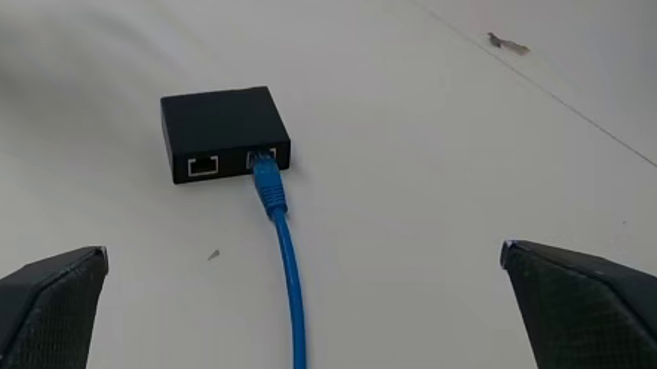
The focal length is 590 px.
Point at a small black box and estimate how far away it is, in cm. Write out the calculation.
Pixel: (214, 129)
Edge pixels: (166, 141), (283, 125)
Size in the image = √((283 − 166)² + (141 − 125)²) = 118 px
Actual size ≈ 5.1 cm
Distance = focal length × actual size / size in the image = 590 × 5.1 / 118 = 25.5 cm
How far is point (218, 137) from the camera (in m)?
0.247
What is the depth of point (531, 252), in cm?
9.5
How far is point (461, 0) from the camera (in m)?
0.398
